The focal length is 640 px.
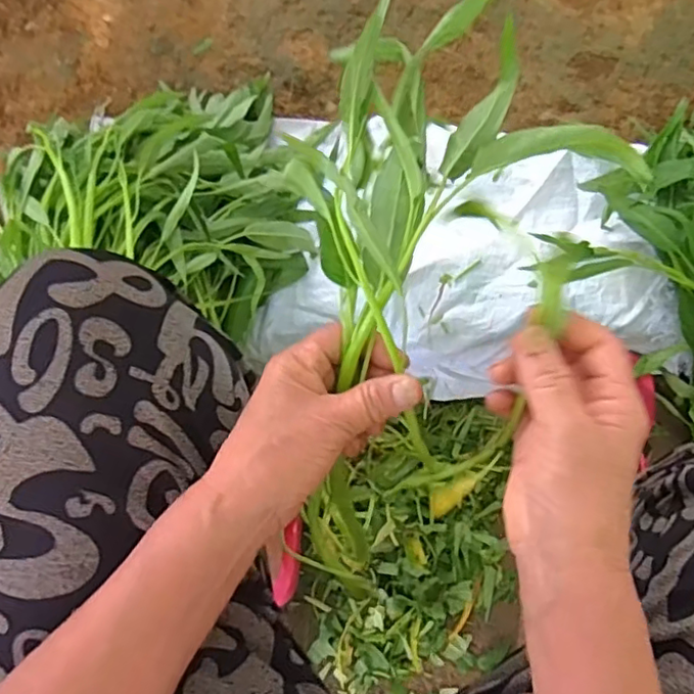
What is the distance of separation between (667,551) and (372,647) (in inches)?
18.46

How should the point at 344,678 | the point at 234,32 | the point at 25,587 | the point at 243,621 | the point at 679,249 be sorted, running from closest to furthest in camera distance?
1. the point at 25,587
2. the point at 243,621
3. the point at 679,249
4. the point at 344,678
5. the point at 234,32

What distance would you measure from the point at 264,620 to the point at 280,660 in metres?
0.03

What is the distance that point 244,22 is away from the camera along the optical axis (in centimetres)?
92.3

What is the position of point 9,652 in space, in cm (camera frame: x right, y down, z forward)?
(-16.7, 15.3, 32.9)

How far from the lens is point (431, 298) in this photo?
693 millimetres

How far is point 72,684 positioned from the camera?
0.30 meters

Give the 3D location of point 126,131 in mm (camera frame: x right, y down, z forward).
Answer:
(-214, -211, 657)

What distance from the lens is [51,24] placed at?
0.94 metres

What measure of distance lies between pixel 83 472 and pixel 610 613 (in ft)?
0.86

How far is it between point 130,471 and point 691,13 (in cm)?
97.7

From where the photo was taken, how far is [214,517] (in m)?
0.31

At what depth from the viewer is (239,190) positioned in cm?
69.6

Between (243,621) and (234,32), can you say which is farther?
(234,32)

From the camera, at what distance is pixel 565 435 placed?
0.29 m

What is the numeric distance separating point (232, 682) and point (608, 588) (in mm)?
208

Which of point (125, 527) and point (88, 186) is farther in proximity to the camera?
point (88, 186)

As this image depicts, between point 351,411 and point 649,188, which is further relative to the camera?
point 649,188

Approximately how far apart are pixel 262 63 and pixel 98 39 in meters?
0.23

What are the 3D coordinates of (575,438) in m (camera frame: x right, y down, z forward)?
(0.105, 0.042, 0.284)

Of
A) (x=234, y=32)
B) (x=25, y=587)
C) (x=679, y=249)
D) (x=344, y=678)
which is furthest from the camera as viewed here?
(x=234, y=32)

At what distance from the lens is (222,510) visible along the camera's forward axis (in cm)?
31.2

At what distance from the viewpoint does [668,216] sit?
59.8 centimetres
